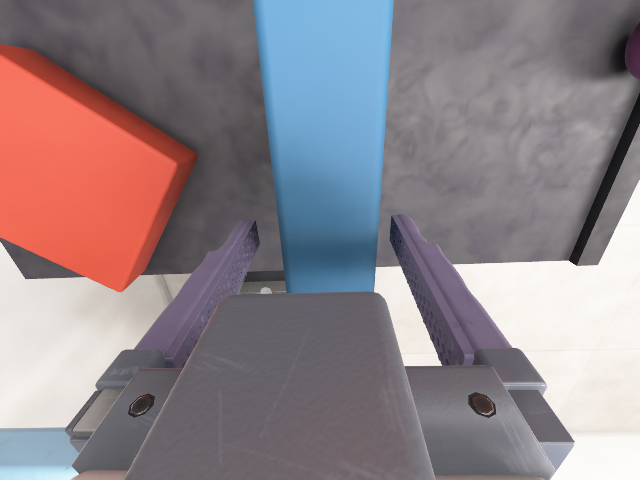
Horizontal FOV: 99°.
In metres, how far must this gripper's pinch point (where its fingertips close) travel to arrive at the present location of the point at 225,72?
0.256

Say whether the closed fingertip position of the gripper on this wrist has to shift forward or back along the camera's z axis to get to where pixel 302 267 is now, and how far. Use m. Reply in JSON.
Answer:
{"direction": "back", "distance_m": 0.026}

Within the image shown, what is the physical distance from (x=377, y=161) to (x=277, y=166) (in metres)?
0.043

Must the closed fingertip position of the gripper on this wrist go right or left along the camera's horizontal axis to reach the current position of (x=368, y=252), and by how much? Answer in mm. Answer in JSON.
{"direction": "right", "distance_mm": 22}

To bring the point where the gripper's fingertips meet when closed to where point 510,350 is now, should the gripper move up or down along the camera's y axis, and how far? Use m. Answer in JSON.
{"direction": "down", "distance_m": 0.036}

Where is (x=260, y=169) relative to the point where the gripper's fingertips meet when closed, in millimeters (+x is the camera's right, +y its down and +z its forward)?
(-80, -86, 191)

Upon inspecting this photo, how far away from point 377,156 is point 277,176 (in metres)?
0.044

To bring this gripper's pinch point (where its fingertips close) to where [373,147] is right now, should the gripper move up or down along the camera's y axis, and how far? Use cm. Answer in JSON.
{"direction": "up", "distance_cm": 3.2}

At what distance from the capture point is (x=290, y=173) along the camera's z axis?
12.0 cm

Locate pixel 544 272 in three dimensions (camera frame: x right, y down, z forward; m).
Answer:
(1.119, 0.162, 1.365)

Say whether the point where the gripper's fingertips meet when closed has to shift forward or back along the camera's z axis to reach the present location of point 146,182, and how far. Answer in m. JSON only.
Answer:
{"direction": "forward", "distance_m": 0.140}

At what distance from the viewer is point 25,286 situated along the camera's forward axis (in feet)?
2.643

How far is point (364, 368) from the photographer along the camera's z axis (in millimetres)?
36

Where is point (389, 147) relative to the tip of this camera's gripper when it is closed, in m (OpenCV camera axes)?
(0.085, -0.110, 0.175)

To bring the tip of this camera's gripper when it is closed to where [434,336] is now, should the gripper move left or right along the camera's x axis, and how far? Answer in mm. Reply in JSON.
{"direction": "right", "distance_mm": 38}

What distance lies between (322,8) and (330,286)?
0.118 m

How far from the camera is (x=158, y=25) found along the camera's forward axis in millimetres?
291

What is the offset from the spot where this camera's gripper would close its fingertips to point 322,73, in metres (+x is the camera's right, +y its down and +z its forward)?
(-0.001, -0.056, -0.066)

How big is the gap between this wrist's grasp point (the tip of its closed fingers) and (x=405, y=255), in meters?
0.056

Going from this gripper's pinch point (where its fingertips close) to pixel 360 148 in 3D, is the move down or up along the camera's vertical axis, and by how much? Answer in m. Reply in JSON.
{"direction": "up", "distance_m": 0.032}
